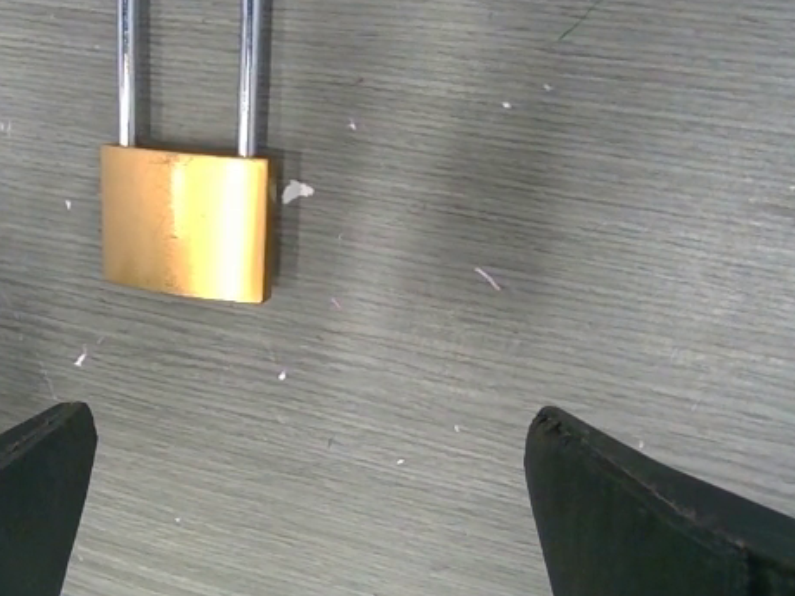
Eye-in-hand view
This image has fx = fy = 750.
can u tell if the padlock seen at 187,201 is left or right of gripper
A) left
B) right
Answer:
A
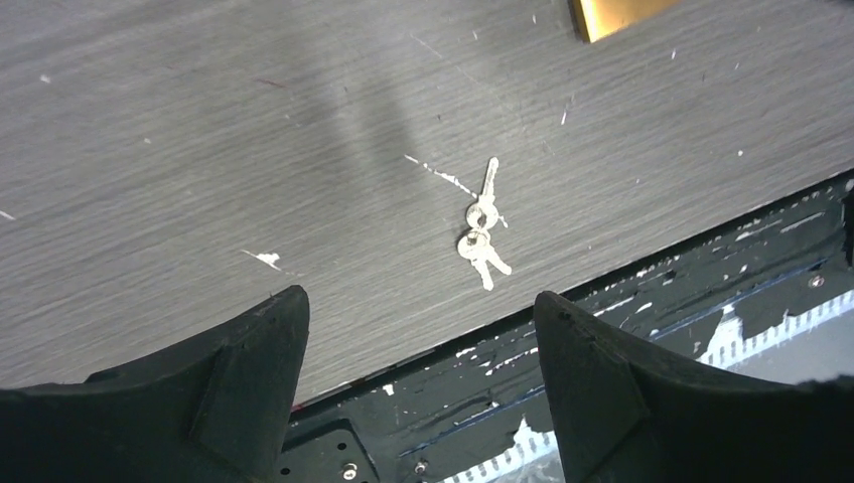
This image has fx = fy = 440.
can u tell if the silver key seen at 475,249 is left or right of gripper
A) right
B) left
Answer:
A
